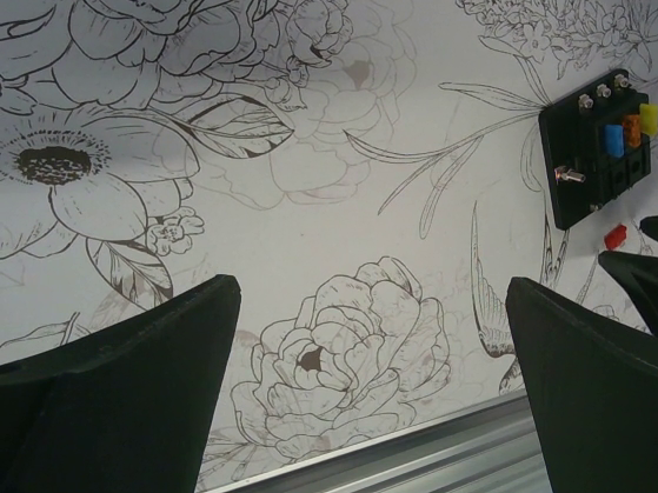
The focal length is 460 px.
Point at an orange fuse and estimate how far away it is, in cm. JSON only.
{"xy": [631, 122], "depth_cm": 26.9}
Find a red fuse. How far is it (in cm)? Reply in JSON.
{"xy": [616, 239], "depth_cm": 34.3}
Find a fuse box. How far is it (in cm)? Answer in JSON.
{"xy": [597, 128], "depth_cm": 26.8}
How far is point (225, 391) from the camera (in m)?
0.240
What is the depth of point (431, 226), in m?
0.263
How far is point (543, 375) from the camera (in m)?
0.118
